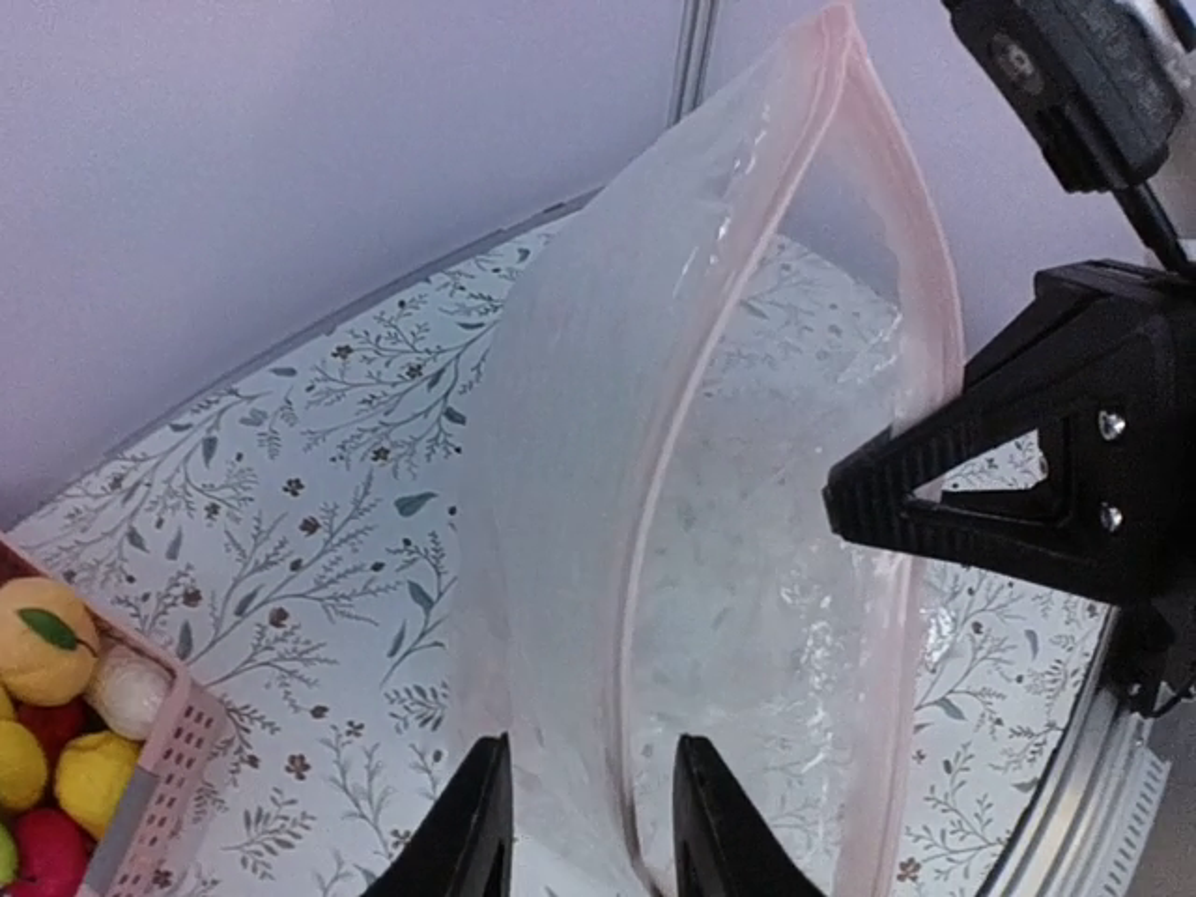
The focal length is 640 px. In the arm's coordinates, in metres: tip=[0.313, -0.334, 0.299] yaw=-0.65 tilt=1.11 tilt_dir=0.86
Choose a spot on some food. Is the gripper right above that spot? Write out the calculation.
Food: pixel (51, 649)
Going straight down, the gripper lands at: (541, 834)
Offset right in the image ~ -0.280 m
Offset up in the image ~ 0.046 m
Image right, in the arm's axes = (cos(yaw), sin(yaw)) = (cos(-0.65), sin(-0.65)) = (0.796, -0.605)
Image up, in the arm's axes = (-sin(yaw), cos(yaw)) = (0.605, 0.796)
Move = offset right * image right + offset up * image up = -0.280 * (0.796, -0.605) + 0.046 * (0.605, 0.796) = (-0.195, 0.206) m
New position = tip + move = (0.313, -0.334) + (-0.195, 0.206) = (0.118, -0.128) m
Distance to move = sqrt((-0.195)**2 + 0.206**2) = 0.284 m
Lined up (within 0.02 m)? 0.284 >= 0.02, so no
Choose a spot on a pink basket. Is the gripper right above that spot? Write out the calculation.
Pink basket: pixel (193, 720)
Going straight down, the gripper lands at: (541, 834)
Offset right in the image ~ -0.212 m
Offset up in the image ~ 0.037 m
Image right, in the arm's axes = (cos(yaw), sin(yaw)) = (cos(-0.65), sin(-0.65)) = (0.796, -0.605)
Image up, in the arm's axes = (-sin(yaw), cos(yaw)) = (0.605, 0.796)
Move = offset right * image right + offset up * image up = -0.212 * (0.796, -0.605) + 0.037 * (0.605, 0.796) = (-0.146, 0.158) m
New position = tip + move = (0.313, -0.334) + (-0.146, 0.158) = (0.167, -0.176) m
Distance to move = sqrt((-0.146)**2 + 0.158**2) = 0.215 m
Lined up (within 0.02 m)? 0.215 >= 0.02, so no
